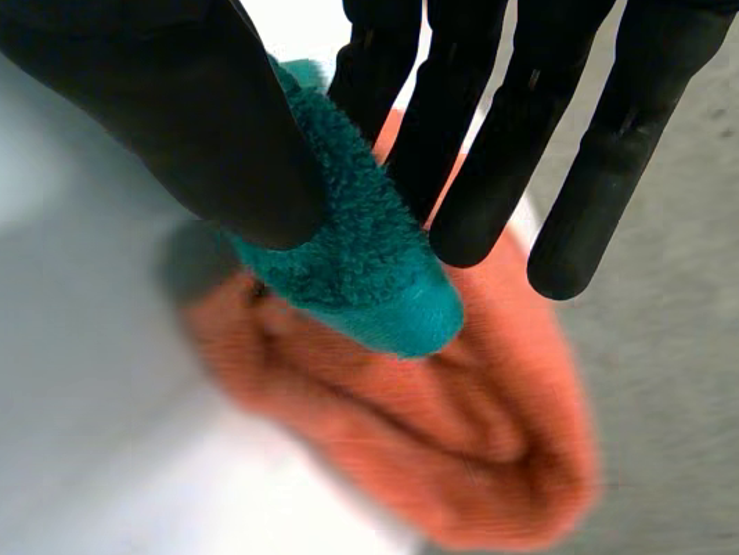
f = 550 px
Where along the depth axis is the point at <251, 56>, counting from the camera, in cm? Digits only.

7.0

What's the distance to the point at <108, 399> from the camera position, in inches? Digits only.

6.5

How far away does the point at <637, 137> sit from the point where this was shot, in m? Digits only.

0.116

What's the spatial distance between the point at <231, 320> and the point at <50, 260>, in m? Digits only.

0.058

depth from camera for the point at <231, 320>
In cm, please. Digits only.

19.1

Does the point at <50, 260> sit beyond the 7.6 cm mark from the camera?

Yes

